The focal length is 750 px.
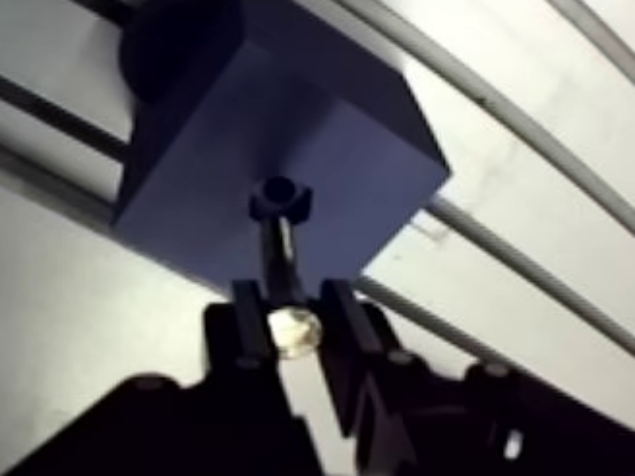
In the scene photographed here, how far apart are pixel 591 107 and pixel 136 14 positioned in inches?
7.22

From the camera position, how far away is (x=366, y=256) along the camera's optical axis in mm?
233

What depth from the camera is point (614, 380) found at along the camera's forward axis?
39.3 centimetres

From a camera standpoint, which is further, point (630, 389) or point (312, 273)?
point (630, 389)

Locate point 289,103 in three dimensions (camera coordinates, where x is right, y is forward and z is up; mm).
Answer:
(-7, 200, 36)

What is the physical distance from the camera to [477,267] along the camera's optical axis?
33.3 centimetres

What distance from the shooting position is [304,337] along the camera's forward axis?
0.565 ft

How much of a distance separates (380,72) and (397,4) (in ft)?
0.094

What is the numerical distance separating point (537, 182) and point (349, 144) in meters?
0.132

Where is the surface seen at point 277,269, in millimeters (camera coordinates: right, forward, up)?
(-10, 184, -8)

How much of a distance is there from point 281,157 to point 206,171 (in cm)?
2.2

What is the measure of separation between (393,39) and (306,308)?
0.444 ft

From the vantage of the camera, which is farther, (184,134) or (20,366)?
(20,366)

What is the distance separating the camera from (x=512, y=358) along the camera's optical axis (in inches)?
14.61

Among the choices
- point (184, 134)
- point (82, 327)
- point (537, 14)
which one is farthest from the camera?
point (82, 327)

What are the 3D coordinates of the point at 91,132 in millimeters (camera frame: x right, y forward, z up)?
(-88, 281, 42)

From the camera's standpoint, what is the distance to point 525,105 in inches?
11.28

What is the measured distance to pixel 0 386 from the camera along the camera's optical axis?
337 mm

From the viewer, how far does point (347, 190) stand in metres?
0.218

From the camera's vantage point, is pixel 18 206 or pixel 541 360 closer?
pixel 18 206

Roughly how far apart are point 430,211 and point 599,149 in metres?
0.079

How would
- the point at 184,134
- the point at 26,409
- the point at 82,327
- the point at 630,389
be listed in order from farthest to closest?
the point at 630,389
the point at 26,409
the point at 82,327
the point at 184,134

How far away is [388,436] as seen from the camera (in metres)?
0.125
